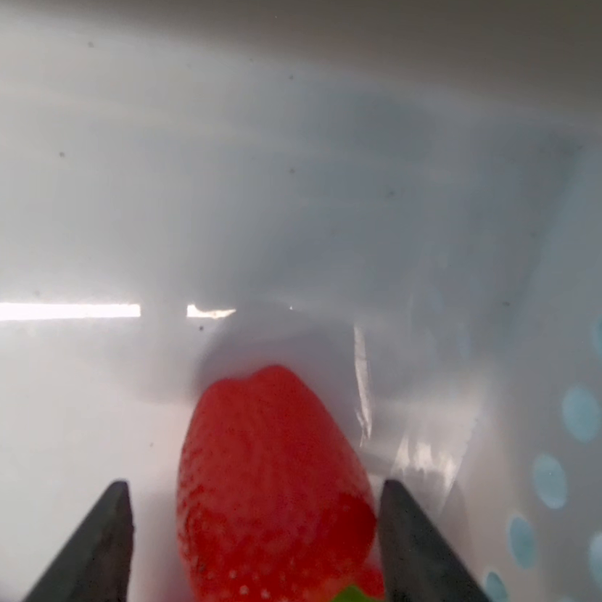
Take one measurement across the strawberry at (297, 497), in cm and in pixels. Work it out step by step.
Real size ~ 3.6 cm
Edge pixels: (178, 531), (367, 478)
Size in pixels = sqrt((367 - 178)**2 + (531 - 478)**2) = 196 px
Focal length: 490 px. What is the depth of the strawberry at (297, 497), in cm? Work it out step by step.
Distance = focal length * real size / size in pixels = 490 * 3.6 / 196 = 9.0 cm
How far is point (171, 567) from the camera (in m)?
0.127
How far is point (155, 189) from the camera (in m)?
0.093
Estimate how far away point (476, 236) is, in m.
0.098
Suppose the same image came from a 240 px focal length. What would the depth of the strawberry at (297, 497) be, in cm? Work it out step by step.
Distance = focal length * real size / size in pixels = 240 * 3.6 / 196 = 4.4 cm
